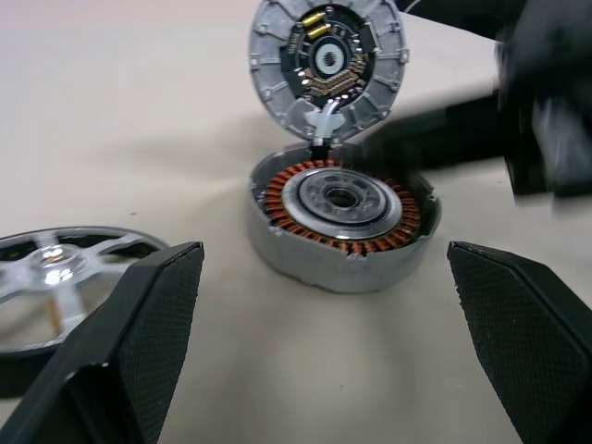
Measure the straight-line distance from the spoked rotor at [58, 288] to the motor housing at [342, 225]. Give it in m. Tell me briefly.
Looks like 0.113m.
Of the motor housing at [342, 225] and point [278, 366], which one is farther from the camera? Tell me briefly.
The motor housing at [342, 225], I'd say.
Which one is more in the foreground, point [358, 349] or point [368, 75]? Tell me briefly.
Point [358, 349], I think.
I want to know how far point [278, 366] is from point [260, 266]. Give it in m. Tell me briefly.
About 0.051m.
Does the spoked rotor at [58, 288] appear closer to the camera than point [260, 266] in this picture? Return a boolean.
True
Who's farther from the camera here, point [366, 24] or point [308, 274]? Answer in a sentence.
That would be point [366, 24].
